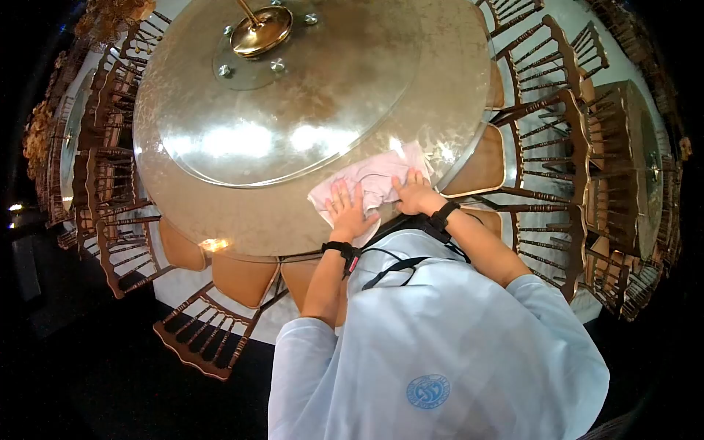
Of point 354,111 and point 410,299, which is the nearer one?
point 410,299

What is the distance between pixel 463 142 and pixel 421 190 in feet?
0.82

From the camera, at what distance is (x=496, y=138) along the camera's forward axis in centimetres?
84.3

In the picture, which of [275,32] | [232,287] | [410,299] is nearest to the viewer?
[410,299]

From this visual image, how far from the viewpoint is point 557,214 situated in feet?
4.42

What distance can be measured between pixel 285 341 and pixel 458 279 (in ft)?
0.95

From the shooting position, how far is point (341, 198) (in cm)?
58.4

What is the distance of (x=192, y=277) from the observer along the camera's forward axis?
1.30 meters

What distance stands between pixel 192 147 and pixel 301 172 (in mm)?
394

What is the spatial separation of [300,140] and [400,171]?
27.8 cm

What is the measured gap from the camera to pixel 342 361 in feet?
0.79

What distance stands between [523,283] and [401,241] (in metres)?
0.29

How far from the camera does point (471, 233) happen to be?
36.3 centimetres

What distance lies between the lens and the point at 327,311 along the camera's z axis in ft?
1.23

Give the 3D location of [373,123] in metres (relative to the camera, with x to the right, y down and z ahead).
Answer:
(0.050, -0.237, 0.575)

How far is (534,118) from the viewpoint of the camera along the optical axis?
1228 mm

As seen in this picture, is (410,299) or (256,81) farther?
(256,81)

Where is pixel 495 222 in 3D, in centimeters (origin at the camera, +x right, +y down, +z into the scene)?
(64.5, 5.3, 89.2)

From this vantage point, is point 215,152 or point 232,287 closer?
point 215,152

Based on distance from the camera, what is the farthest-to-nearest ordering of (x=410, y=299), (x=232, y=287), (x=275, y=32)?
(x=232, y=287) > (x=275, y=32) > (x=410, y=299)

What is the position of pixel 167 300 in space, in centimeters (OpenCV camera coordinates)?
(-139.7, 66.9, 115.2)

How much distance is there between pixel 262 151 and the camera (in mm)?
587

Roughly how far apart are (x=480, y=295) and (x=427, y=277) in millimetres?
99
